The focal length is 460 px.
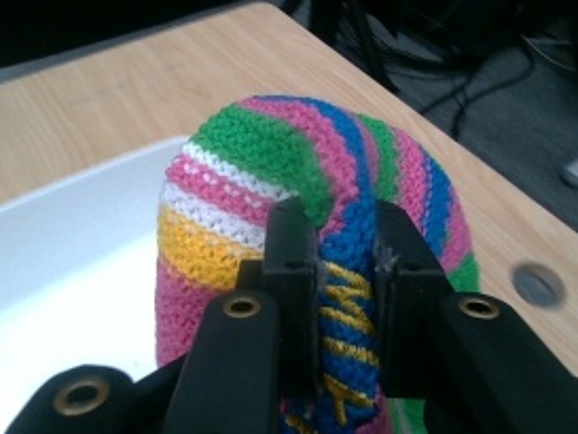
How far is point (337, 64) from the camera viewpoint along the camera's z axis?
60.7 centimetres

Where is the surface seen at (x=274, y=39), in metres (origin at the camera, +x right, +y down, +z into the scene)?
(-0.020, -0.245, 0.633)

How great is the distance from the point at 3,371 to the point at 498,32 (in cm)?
172.9

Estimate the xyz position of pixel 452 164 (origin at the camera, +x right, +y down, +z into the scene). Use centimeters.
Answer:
(18.0, -5.8, 50.7)

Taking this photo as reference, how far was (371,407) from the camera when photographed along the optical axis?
0.275 ft

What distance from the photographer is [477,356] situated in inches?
2.43

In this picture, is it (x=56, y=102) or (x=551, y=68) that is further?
(x=551, y=68)

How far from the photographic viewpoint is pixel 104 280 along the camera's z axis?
1.281ft

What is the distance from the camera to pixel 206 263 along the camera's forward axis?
10.9cm

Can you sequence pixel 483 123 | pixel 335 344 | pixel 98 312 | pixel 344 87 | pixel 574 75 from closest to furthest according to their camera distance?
pixel 335 344 → pixel 98 312 → pixel 344 87 → pixel 483 123 → pixel 574 75

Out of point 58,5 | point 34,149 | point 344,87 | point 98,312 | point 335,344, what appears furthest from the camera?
point 58,5

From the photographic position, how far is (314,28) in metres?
1.602

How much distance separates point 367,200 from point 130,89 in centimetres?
51.2

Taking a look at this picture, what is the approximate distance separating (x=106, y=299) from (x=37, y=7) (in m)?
1.249

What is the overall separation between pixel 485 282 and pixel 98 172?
0.343 meters

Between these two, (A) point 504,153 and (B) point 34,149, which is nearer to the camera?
(B) point 34,149

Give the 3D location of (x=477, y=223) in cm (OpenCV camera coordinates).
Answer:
(18.8, 0.6, 45.8)

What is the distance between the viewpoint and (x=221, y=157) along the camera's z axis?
0.383 feet

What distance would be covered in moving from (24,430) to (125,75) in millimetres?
576

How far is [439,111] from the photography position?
5.057 ft

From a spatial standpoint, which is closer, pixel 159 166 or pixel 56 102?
pixel 159 166

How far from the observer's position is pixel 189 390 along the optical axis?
0.057 metres

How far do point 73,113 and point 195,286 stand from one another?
0.484m
